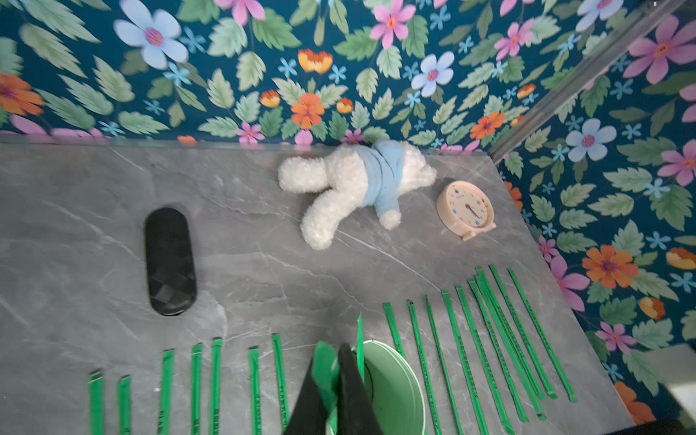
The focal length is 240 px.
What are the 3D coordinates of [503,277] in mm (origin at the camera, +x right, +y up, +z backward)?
(369, -122, -537)

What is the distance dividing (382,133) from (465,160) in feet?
0.877

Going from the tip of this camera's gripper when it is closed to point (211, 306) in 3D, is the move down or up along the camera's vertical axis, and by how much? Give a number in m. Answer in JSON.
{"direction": "down", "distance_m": 0.077}

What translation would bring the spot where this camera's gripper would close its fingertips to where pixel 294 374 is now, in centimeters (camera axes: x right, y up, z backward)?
(-6.4, -16.8, -27.0)

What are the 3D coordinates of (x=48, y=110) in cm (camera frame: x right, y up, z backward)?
(-49.2, 17.5, -41.4)

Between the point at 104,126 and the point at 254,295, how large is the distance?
1.371ft

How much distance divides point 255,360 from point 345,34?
505mm

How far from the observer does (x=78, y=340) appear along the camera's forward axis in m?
0.324

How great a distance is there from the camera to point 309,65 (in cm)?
43.9

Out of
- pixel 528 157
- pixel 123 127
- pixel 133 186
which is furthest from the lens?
pixel 528 157

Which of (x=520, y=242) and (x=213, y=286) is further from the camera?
(x=520, y=242)

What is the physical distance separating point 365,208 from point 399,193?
79 mm

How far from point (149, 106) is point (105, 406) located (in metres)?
0.440

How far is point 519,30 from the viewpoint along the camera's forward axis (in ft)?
1.495

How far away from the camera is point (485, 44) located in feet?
1.527

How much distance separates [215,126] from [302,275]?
0.341 metres

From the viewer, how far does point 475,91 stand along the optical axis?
55.6cm

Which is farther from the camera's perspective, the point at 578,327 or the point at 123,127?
the point at 578,327

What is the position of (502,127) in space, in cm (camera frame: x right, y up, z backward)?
(46.4, 23.9, -67.8)

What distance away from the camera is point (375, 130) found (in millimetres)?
599

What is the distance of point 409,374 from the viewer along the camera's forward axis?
26.5 centimetres

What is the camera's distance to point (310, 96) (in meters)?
0.491

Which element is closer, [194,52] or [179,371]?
[179,371]

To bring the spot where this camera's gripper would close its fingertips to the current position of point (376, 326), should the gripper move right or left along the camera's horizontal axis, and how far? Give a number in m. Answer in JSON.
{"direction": "right", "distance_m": 0.070}

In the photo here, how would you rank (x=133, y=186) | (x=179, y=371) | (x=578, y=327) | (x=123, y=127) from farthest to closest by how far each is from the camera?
(x=578, y=327)
(x=123, y=127)
(x=133, y=186)
(x=179, y=371)

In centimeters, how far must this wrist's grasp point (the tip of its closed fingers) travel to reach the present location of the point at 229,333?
33.7

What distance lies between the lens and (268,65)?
0.426m
